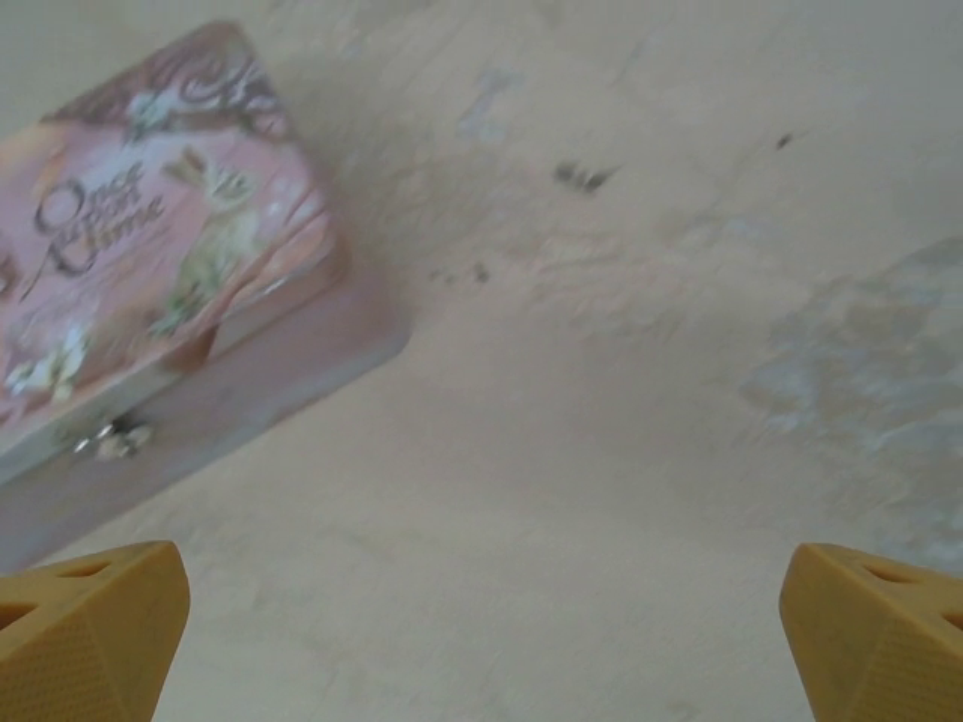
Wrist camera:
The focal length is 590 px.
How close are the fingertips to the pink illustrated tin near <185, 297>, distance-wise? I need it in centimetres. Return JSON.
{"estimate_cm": 18.4}

